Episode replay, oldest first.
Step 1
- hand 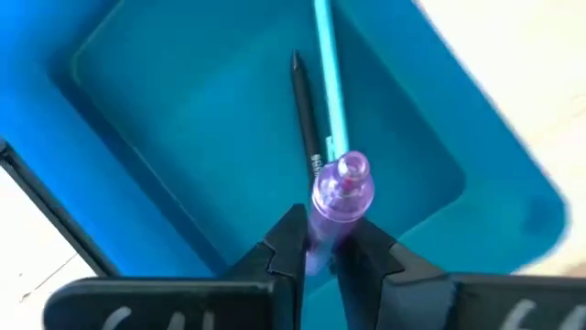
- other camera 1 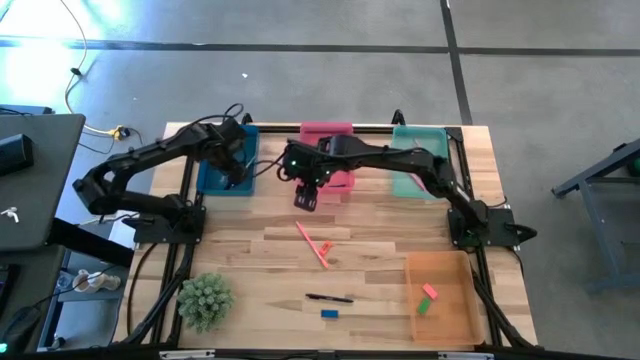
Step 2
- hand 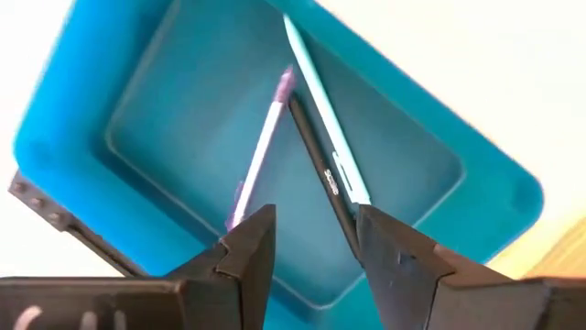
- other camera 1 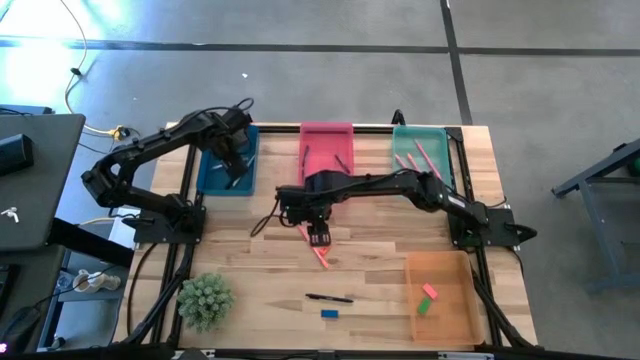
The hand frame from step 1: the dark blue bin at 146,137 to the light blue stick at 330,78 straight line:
5.3 inches
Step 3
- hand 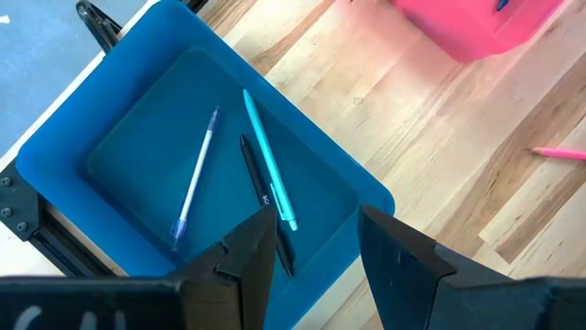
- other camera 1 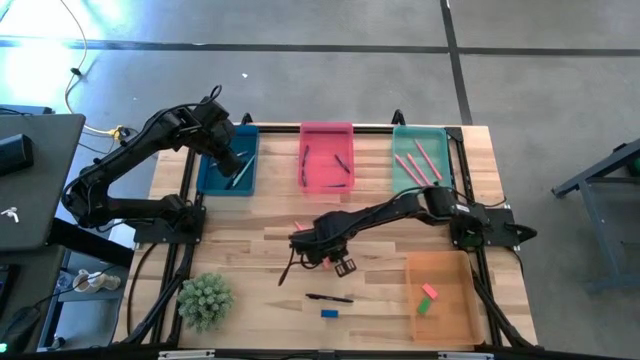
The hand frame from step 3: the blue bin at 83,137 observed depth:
10.9 inches
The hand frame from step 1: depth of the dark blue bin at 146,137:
8.2 inches
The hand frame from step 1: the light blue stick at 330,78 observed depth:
7.0 inches
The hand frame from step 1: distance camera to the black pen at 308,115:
7.3 inches
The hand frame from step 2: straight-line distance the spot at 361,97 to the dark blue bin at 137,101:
6.7 inches
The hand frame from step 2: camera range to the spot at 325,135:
8.3 inches
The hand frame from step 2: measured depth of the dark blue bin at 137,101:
9.1 inches
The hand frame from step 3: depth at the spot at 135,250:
10.1 inches
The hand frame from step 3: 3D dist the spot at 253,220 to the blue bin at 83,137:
10.5 inches
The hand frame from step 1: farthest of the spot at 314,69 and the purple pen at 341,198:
The spot at 314,69
